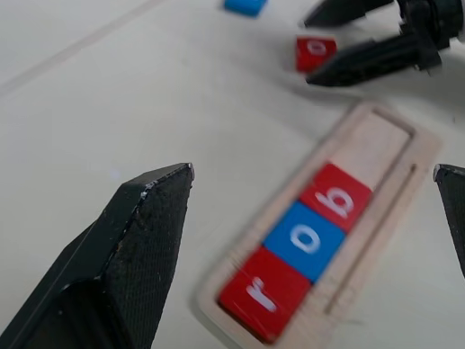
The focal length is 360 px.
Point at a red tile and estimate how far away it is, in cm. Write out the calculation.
Location: (263, 295)
Endpoints: (241, 323), (290, 266)
Size in pixels = sqrt((290 - 241)**2 + (323 - 266)**2) = 75 px
Actual size ~ 3.2 cm
Distance from the camera = focal length * actual size / size in pixels = 360 * 3.2 / 75 = 15.4 cm
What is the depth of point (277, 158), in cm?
20.8
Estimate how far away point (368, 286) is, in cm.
17.1
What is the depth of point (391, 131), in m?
0.229
